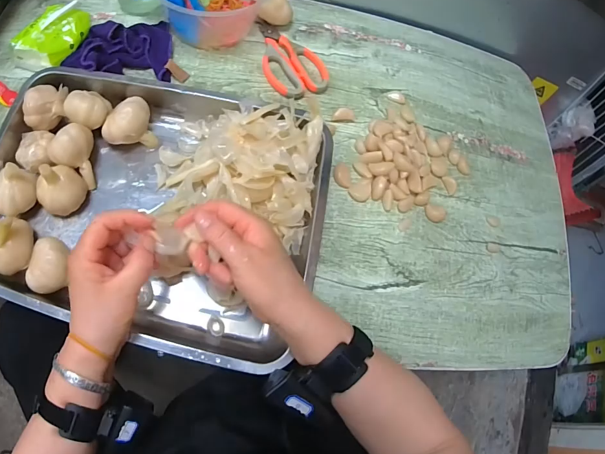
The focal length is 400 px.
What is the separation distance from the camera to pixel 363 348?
329 millimetres

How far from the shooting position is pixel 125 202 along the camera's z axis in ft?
1.362

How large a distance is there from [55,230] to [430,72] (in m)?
0.592

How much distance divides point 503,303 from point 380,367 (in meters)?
0.267

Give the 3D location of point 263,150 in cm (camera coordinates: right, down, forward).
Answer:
(-3.9, -7.8, 40.2)

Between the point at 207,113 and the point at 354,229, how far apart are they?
0.737 ft

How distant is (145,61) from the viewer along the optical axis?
473mm

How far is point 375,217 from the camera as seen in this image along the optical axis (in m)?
0.485

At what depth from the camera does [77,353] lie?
27.7 centimetres

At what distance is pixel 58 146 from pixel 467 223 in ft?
1.706

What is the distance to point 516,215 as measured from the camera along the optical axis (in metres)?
0.543

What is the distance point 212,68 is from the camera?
0.502m

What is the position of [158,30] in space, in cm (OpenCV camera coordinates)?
(-18.8, -27.3, 47.4)

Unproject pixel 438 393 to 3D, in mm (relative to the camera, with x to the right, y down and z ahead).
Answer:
(397, 448, 987)

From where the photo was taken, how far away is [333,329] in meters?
0.328

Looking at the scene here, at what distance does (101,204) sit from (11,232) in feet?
0.369

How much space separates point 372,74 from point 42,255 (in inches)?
19.78

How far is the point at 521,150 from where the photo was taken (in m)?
0.587
